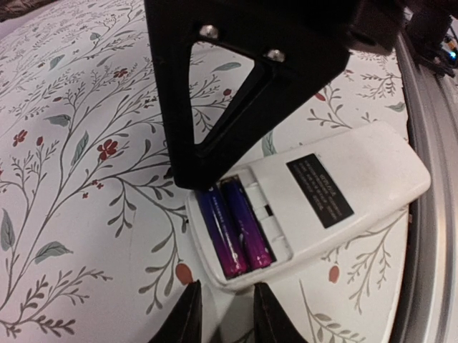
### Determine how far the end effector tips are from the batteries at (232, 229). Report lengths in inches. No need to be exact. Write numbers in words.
one inch

